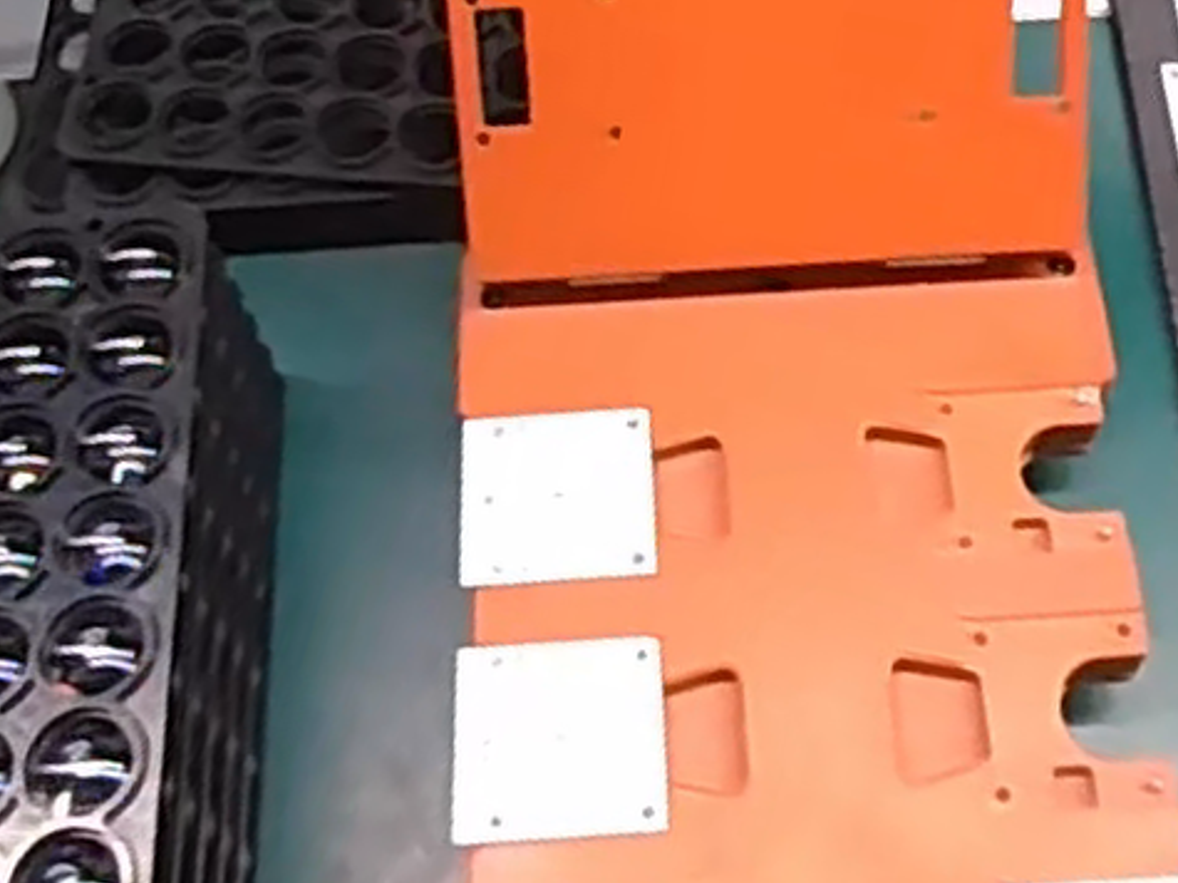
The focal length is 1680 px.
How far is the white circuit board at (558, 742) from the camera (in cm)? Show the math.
Opposite edges: (452, 742), (665, 742)
True size ≈ 4.9 cm
Size in the image = 665 − 452 = 213 px
Distance from the camera = focal length × true size ÷ size in the image = 1680 × 4.9 ÷ 213 = 38.6 cm
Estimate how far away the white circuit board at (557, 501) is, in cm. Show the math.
Opposite edges: (458, 501), (655, 501)
True size ≈ 4.9 cm
Size in the image = 655 − 458 = 197 px
Distance from the camera = focal length × true size ÷ size in the image = 1680 × 4.9 ÷ 197 = 41.8 cm
